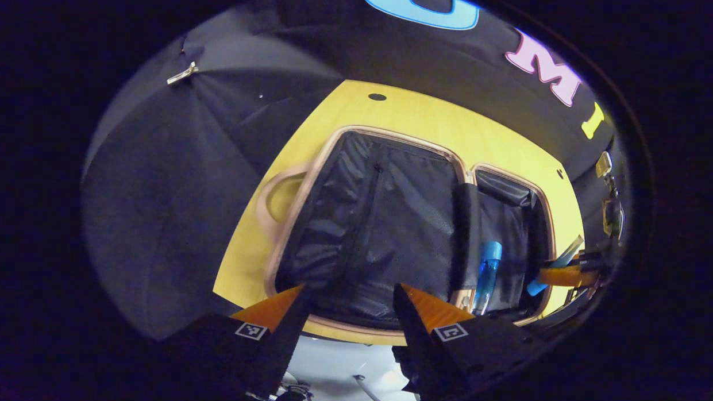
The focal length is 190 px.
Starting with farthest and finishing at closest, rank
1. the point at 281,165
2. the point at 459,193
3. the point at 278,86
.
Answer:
the point at 278,86 → the point at 281,165 → the point at 459,193

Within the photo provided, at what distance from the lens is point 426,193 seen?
9.35 inches

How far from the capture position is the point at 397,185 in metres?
0.240

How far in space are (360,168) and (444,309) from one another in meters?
0.211

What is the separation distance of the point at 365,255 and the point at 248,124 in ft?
1.865

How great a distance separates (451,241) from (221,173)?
0.556 m

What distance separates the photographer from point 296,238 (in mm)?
184

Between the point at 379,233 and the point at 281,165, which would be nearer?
the point at 379,233

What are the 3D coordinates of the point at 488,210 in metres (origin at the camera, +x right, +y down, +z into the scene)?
(0.234, 0.018, 0.269)

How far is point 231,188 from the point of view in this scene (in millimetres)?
462

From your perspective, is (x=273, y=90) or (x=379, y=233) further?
(x=273, y=90)

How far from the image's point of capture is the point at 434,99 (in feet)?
1.687

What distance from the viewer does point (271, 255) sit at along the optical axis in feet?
0.533

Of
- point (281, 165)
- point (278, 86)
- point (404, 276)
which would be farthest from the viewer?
point (278, 86)

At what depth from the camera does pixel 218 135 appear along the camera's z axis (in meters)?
0.346

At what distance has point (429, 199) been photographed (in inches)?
9.20

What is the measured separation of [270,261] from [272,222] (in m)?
0.077

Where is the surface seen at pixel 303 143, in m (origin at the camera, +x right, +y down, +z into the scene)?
(-0.102, -0.124, 0.334)

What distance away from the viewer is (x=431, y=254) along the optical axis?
0.195 meters

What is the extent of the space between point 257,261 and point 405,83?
0.671m

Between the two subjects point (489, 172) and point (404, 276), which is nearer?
point (404, 276)

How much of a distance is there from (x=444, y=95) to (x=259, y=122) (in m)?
0.632

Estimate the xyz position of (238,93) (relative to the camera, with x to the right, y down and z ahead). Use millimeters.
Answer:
(-348, -360, 370)
